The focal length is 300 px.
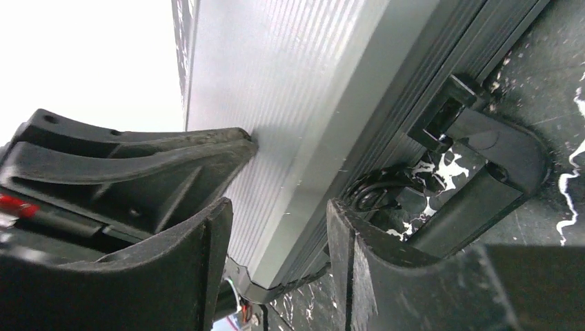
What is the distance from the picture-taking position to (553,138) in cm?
14.7

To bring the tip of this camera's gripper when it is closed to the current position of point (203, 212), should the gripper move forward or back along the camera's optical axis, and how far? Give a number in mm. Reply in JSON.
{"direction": "back", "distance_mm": 29}

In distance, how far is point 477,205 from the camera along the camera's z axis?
0.163 meters

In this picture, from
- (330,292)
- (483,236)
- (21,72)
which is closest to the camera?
(483,236)

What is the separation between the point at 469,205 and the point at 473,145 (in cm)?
3.9

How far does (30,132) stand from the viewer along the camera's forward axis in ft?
0.496

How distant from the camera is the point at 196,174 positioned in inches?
7.15

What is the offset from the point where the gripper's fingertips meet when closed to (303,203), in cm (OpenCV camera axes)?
(1.4, 0.2, 2.1)

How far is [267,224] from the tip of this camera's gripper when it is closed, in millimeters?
58

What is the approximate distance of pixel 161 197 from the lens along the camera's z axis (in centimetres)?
17.7

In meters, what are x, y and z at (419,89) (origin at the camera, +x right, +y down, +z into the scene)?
(0.056, -0.035, 0.132)

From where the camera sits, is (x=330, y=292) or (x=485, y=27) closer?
(x=485, y=27)

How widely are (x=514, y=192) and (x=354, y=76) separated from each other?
0.344 ft

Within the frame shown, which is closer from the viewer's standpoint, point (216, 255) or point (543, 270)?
point (543, 270)

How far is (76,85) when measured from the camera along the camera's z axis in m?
0.579

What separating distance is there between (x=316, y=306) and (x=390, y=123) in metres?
0.280

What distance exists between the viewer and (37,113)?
0.157 m

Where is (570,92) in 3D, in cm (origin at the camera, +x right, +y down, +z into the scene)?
(13.1, -3.6, 13.9)

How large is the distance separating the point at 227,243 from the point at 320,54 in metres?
0.095

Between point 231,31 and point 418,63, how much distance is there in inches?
5.27

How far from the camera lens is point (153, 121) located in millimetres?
672

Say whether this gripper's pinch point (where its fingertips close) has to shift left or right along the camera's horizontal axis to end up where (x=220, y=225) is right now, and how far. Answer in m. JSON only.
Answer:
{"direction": "left", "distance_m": 0.022}

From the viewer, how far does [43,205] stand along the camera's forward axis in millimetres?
141

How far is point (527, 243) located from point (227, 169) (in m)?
0.180

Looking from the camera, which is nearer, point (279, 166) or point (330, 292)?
point (279, 166)

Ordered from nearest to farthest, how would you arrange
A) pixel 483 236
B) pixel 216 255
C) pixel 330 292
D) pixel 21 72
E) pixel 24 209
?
pixel 216 255 → pixel 24 209 → pixel 483 236 → pixel 330 292 → pixel 21 72

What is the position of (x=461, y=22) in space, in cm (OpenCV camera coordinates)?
(6.3, -5.5, 11.1)
